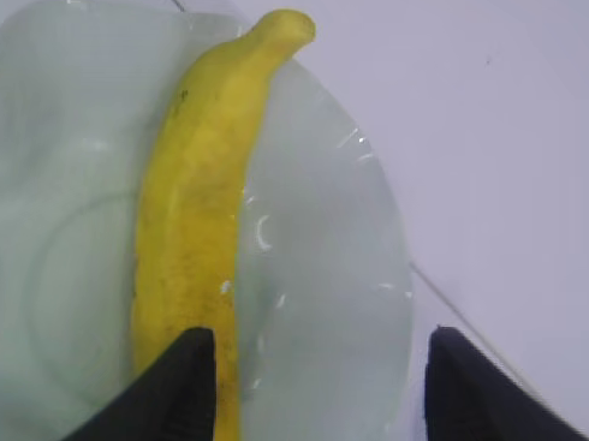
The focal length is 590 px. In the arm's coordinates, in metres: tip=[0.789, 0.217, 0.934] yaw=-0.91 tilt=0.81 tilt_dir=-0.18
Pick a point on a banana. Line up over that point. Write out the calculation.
Banana: pixel (185, 258)
Going straight down, the gripper lands at: (91, 332)
Offset right in the picture ≈ 0.023 m
Offset up in the picture ≈ 0.029 m
Picture right, in the arm's axes = (cos(yaw), sin(yaw)) = (cos(-0.91), sin(-0.91)) = (0.614, -0.790)
Picture up, in the arm's axes = (-sin(yaw), cos(yaw)) = (0.790, 0.614)
Move = offset right × picture right + offset up × picture up = 0.023 × (0.614, -0.790) + 0.029 × (0.790, 0.614) = (0.037, 0.000) m
Goal = tip + move = (0.789, 0.217) + (0.037, 0.000) = (0.826, 0.217) m
Length of the move = √(0.037² + 0.000²) = 0.037 m
Already lined up (within 0.02 m)? 0.037 ≥ 0.02, so no
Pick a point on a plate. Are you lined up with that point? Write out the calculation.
Plate: pixel (323, 308)
Going straight down, the gripper lands at: (91, 332)
Offset right in the picture ≈ 0.097 m
Offset up in the picture ≈ 0.009 m
Picture right, in the arm's axes = (cos(yaw), sin(yaw)) = (cos(-0.91), sin(-0.91)) = (0.614, -0.790)
Picture up, in the arm's axes = (-sin(yaw), cos(yaw)) = (0.790, 0.614)
Move = offset right × picture right + offset up × picture up = 0.097 × (0.614, -0.790) + 0.009 × (0.790, 0.614) = (0.067, -0.071) m
Goal = tip + move = (0.789, 0.217) + (0.067, -0.071) = (0.856, 0.146) m
Length of the move = √(0.067² + (-0.071)²) = 0.098 m
Lined up (within 0.02 m)? 0.098 ≥ 0.02, so no
